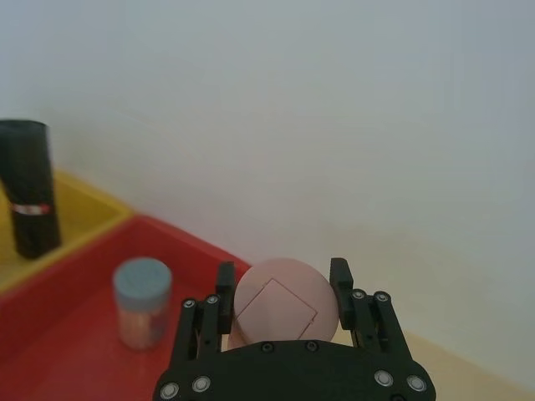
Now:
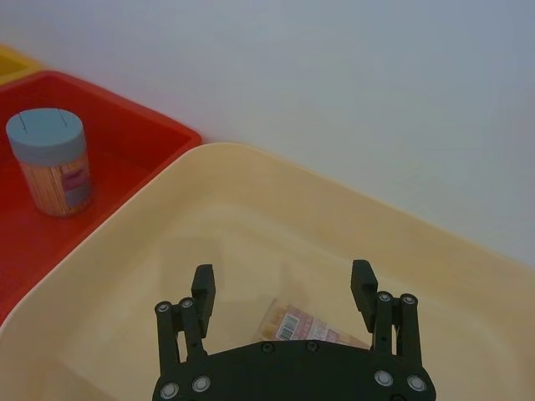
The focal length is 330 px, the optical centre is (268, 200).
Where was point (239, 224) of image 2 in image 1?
hidden
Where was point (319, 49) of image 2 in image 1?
[367, 219]
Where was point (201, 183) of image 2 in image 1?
hidden
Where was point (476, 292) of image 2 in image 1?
out of view
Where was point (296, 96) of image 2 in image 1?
[347, 250]
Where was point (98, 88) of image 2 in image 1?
[176, 230]
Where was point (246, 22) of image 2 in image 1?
[306, 194]
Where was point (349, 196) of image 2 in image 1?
hidden
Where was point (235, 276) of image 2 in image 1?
out of view
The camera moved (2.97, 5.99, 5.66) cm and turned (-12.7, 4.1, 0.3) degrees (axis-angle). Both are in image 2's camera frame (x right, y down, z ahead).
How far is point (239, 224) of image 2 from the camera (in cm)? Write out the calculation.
Same point in image 1: hidden, so can't triangulate
Depth by eye ≈ 32.2 cm
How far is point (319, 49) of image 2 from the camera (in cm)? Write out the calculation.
Same point in image 1: (367, 219)
Lens distortion: small
Corrected for the turn = (367, 219) rotated by (12.7, -4.1, -0.3) degrees = (343, 145)
Shift in y = 145 - 49 = 96 px
Pixels from centre = 145 - 200 = -55 px
Depth = (focal length · move down - pixels from centre · move ahead) / shift = (330 · 5.99 - (-55) · 5.66) / 96 = (1976.7 - (-311.3)) / 96 = 2288 / 96 = 23.8 cm
